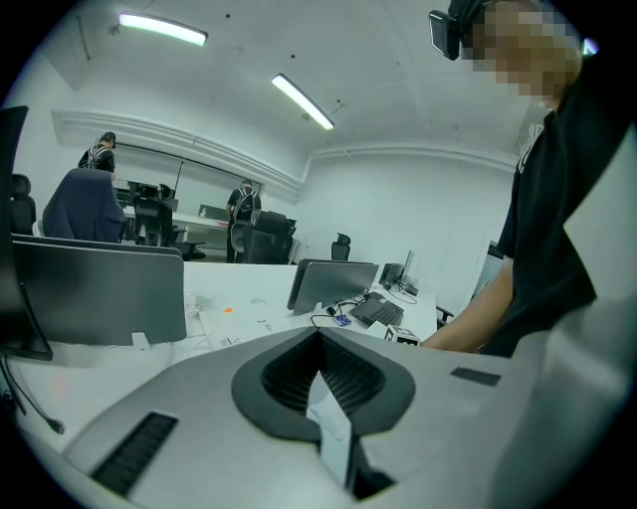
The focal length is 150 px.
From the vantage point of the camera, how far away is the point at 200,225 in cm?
207.4

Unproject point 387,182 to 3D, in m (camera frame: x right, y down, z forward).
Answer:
(1.298, -1.354, 2.510)

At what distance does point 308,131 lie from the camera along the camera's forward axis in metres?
3.008

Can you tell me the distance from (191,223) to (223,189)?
1201 millimetres

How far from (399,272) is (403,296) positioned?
547 mm

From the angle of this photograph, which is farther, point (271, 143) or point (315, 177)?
point (315, 177)

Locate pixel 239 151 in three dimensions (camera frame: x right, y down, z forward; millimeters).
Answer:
(-1348, -1770, 2107)

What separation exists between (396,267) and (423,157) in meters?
2.146

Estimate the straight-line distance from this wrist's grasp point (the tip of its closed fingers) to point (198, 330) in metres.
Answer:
0.476

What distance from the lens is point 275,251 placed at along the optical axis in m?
1.348

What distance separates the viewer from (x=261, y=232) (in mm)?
1227

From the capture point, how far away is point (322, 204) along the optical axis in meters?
3.468

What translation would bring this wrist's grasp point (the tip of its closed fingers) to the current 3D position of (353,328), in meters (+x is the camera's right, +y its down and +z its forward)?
(0.156, 0.288, 0.531)

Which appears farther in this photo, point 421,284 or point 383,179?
point 383,179

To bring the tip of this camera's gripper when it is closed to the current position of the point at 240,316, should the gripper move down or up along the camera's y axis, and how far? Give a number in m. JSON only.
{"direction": "down", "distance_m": 0.173}

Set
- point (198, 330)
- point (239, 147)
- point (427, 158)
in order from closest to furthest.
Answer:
1. point (198, 330)
2. point (427, 158)
3. point (239, 147)

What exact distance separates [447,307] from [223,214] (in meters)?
4.321

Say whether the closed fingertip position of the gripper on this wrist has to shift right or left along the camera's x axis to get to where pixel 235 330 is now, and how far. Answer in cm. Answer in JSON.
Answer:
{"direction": "left", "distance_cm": 27.2}

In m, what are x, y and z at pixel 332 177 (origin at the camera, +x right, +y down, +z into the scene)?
(0.349, -1.837, 3.330)

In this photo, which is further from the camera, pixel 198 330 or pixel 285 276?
pixel 285 276

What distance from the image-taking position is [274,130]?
285.8 cm

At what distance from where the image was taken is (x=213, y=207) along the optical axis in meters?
2.557

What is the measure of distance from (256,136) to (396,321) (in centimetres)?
396.9

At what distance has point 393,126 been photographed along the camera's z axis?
2107 mm

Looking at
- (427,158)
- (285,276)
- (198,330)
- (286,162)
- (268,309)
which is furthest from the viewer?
(286,162)

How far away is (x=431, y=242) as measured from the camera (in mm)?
2014

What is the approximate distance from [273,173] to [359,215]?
2.057m
